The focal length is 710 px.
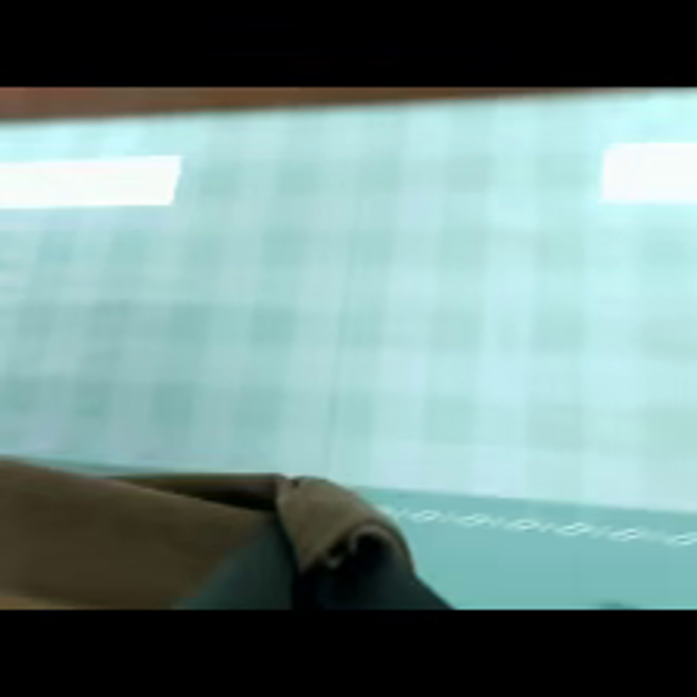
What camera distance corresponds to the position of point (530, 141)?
2.071ft

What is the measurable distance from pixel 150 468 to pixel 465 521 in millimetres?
263

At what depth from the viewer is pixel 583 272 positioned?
58.0 cm

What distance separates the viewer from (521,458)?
53.7 centimetres

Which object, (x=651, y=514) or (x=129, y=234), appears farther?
(x=129, y=234)

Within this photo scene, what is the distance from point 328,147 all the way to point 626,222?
0.274 m

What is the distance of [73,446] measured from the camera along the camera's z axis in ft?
2.071

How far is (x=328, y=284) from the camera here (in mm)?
629

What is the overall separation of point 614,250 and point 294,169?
295 millimetres

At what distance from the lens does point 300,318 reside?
625 millimetres

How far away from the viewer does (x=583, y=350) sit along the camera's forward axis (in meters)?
0.558

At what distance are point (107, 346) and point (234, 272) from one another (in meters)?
0.137

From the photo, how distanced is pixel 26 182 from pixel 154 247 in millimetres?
180

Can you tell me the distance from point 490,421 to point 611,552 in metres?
0.125

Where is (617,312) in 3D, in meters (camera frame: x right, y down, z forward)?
(0.248, -0.059, 0.563)

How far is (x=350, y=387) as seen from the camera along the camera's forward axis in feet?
1.940

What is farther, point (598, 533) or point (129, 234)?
point (129, 234)

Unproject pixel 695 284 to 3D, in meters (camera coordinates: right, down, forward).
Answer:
(0.305, -0.080, 0.556)

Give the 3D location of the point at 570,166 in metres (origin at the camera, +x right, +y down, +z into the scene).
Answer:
(0.231, -0.190, 0.614)

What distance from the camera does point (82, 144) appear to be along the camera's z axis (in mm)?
749
